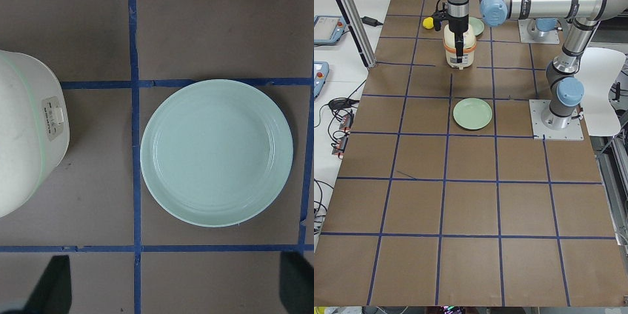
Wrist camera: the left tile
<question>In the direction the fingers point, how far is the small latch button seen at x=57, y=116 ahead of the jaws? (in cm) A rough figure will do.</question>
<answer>23 cm</answer>
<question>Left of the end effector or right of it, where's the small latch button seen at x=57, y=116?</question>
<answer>left</answer>
